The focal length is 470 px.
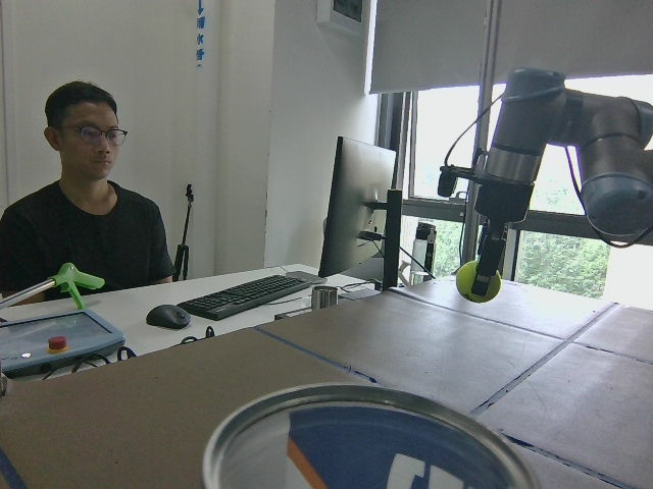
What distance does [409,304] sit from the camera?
1025mm

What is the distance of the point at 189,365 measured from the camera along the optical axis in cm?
65.1

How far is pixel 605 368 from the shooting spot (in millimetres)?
731

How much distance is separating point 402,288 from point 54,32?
208.6 cm

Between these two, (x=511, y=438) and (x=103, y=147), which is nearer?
(x=511, y=438)

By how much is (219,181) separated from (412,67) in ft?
4.047

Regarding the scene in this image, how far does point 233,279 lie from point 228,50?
57.24 inches

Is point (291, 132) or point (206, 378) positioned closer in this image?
point (206, 378)

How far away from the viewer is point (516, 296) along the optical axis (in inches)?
45.14

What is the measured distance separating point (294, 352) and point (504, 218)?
0.362 metres

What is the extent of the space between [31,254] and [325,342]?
92.4cm

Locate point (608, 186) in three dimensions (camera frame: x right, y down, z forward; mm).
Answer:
(345, -74, 581)

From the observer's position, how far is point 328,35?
100.12 inches

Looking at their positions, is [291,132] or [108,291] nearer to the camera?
[108,291]

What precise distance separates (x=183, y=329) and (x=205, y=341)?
36.3 centimetres

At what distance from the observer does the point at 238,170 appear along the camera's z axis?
251.4 cm

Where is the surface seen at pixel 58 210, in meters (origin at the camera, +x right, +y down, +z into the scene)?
(-0.738, -0.102, 1.303)

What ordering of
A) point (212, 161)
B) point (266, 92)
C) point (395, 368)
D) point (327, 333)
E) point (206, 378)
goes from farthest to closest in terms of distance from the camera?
point (212, 161)
point (266, 92)
point (327, 333)
point (395, 368)
point (206, 378)

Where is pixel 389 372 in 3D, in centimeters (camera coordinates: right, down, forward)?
(8.7, 17.5, 66.4)

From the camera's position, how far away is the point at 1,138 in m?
2.104

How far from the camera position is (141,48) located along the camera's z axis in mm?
2485

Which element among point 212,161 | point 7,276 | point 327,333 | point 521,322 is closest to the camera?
point 327,333

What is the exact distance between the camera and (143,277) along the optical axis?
1.460 meters
